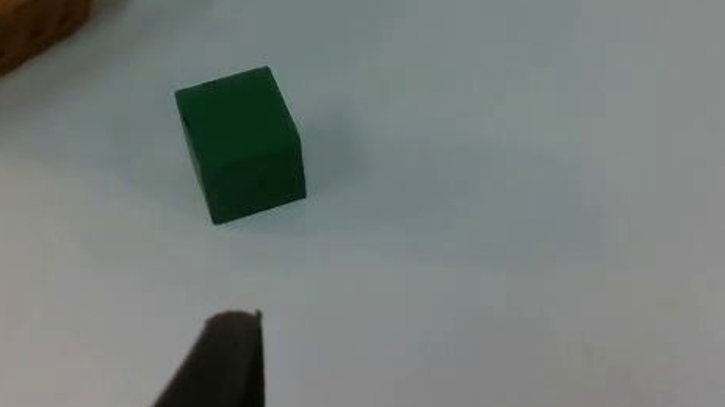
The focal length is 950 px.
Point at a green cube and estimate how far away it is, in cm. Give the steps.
Position in the image: (238, 141)
Edges: (225, 78), (263, 210)
Apparent size = √((263 − 225)² + (210 − 78)²) = 137 px
True size ≈ 6.7 cm
Depth = focal length × true size / apparent size = 950 × 6.7 / 137 = 46.5 cm
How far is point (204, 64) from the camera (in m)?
0.534
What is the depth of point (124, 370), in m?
0.417
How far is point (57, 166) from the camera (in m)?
0.493
